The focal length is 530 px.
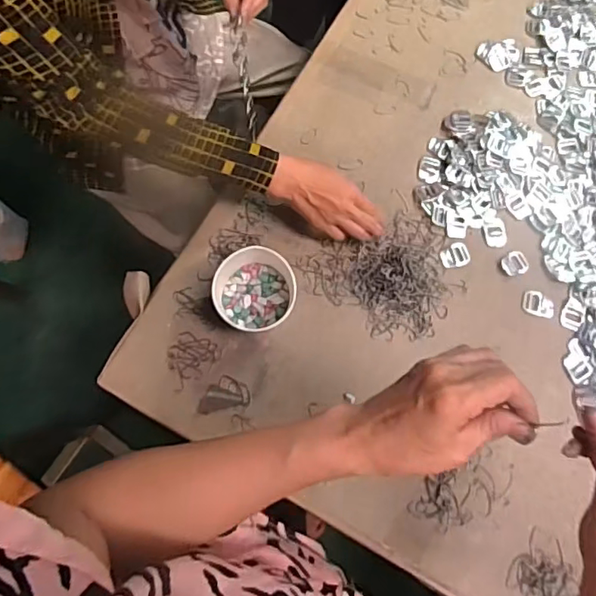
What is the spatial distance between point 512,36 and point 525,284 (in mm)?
394

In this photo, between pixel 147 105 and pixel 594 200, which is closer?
pixel 147 105

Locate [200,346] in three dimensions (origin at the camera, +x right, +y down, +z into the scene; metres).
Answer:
(-0.116, 0.048, 0.673)

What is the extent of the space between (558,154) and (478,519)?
48.3cm

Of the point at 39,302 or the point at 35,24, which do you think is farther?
the point at 39,302

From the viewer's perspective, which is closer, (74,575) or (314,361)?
(74,575)

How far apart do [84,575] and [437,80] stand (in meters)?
0.716

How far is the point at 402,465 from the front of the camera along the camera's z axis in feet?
1.225

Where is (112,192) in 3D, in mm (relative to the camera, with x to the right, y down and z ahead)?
(-317, -190, 913)

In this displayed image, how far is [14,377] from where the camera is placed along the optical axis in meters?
1.536

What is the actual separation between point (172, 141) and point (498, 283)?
1.469ft

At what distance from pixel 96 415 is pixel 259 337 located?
0.757 m

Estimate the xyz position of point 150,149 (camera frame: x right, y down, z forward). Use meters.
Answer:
(-0.167, -0.174, 0.594)

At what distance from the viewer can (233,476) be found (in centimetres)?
38.9

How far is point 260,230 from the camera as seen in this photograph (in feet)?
2.300

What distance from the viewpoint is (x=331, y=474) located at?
15.26 inches

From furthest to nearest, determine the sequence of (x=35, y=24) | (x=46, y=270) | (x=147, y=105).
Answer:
(x=46, y=270) → (x=147, y=105) → (x=35, y=24)

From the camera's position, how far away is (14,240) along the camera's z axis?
1413mm

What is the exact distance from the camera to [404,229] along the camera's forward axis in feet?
2.312

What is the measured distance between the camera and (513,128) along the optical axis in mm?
724

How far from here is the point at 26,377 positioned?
153.2cm

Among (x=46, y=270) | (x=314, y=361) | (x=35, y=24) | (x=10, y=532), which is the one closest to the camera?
(x=10, y=532)

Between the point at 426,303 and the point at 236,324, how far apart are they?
0.787 ft
